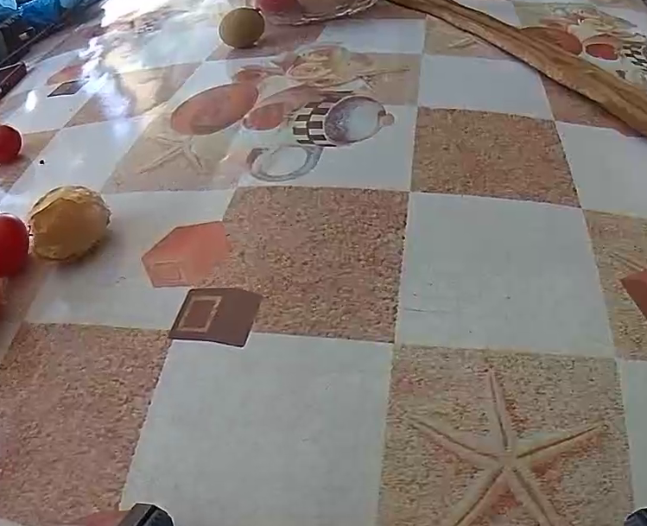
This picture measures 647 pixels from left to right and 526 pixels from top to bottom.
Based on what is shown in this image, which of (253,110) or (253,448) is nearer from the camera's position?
(253,448)

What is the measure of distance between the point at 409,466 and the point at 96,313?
0.109 m

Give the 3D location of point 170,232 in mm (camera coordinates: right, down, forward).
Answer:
(-54, -12, 184)

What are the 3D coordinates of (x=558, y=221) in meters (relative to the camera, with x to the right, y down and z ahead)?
(0.078, -0.016, 0.168)

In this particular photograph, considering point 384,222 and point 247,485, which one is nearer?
point 247,485

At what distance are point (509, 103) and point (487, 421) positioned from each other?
0.542 ft

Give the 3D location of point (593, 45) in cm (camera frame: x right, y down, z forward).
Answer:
(15.9, -14.3, 28.3)

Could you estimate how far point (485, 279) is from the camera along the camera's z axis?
152 millimetres

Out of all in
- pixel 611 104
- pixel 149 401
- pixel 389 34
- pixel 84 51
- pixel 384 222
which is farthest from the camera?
pixel 84 51

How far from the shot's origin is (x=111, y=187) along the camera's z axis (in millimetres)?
211

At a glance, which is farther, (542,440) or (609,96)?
(609,96)

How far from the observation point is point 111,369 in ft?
0.472

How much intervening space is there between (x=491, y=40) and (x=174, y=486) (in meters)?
0.280

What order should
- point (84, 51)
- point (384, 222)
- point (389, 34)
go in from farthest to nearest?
point (84, 51)
point (389, 34)
point (384, 222)

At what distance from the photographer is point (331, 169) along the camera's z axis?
199mm

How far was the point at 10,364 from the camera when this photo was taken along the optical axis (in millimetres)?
150

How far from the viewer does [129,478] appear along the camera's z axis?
119 millimetres

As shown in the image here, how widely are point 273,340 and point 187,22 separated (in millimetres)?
316

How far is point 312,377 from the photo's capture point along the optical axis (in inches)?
5.29

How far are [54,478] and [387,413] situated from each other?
0.090 metres

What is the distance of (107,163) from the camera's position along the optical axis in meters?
0.227

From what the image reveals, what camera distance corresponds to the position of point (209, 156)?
216 mm

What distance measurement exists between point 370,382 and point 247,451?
0.116 feet
